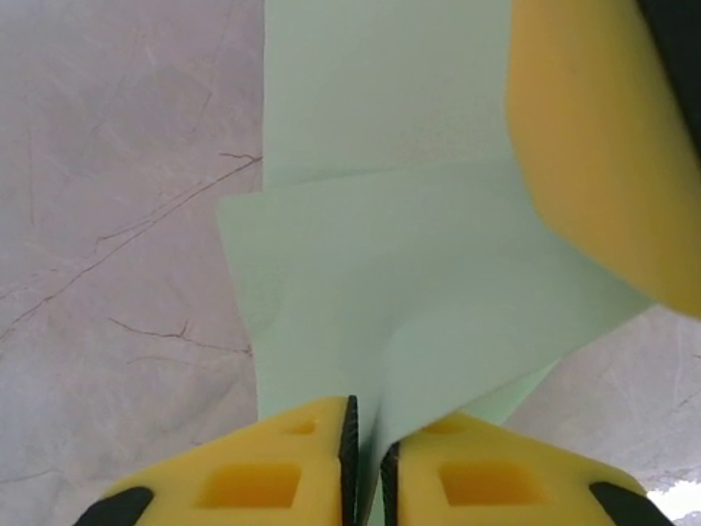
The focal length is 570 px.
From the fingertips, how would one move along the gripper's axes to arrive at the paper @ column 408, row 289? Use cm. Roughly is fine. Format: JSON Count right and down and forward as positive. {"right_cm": 1, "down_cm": -1, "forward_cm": 3}
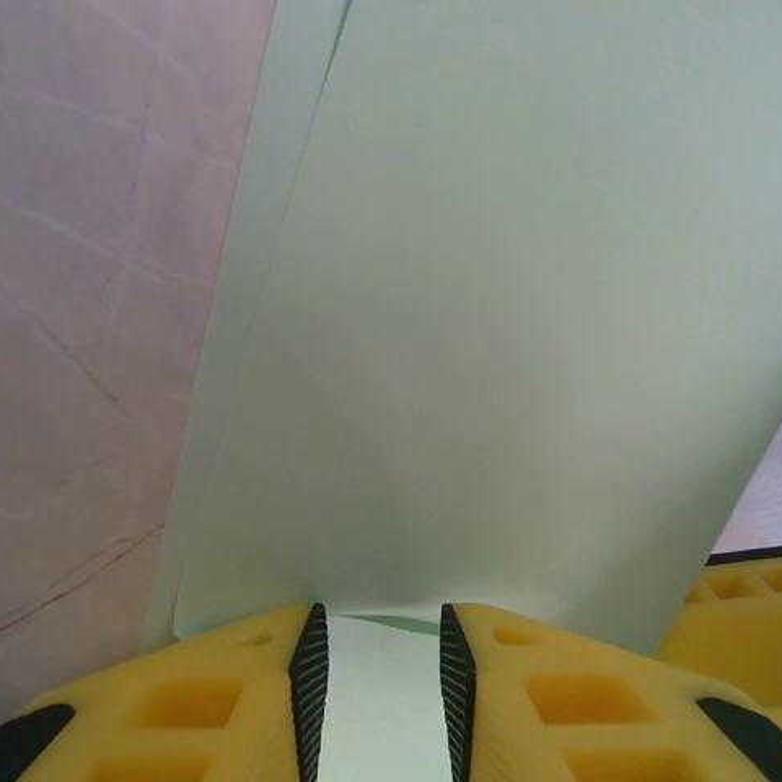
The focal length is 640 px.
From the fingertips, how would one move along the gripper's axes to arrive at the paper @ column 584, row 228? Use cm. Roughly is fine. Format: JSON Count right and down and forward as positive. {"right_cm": 3, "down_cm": -5, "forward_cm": 3}
